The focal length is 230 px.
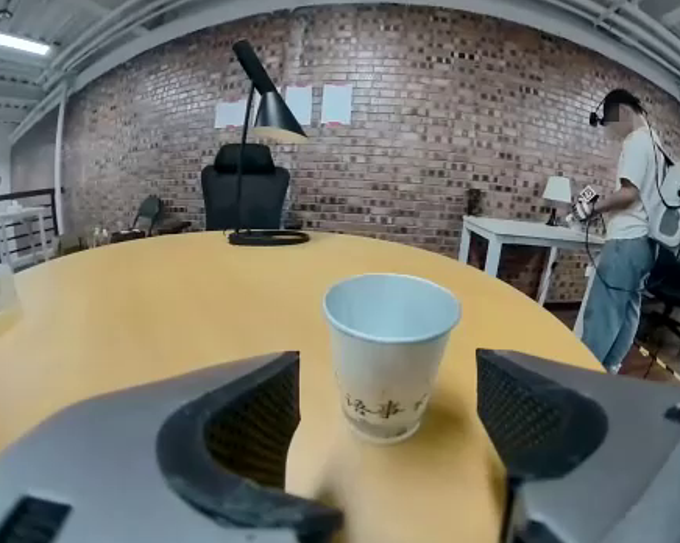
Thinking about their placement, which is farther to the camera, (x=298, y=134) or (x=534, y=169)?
(x=534, y=169)

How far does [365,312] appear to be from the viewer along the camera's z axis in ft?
0.488

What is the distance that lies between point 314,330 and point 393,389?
14.6cm

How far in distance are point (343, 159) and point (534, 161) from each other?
139.5 cm

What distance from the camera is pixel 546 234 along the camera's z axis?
36.75 inches

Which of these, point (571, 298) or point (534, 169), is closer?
point (534, 169)

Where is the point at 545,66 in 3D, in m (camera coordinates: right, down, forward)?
(1.446, -1.523, 0.934)

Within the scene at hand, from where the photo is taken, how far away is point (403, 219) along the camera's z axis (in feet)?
5.165

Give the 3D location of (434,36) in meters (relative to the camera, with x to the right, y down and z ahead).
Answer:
(0.574, -1.631, 1.084)

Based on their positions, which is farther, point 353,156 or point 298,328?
point 353,156

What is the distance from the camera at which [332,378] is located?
0.177 m

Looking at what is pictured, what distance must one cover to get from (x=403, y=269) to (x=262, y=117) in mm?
471

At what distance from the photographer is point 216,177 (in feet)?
4.026

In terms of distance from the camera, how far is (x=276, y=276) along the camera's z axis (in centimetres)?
37.7

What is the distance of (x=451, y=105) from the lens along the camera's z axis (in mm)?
1235

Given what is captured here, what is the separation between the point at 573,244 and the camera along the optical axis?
0.845 m

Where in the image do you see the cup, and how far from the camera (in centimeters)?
[390, 354], 9.5 centimeters

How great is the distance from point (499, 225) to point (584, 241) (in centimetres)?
48.8
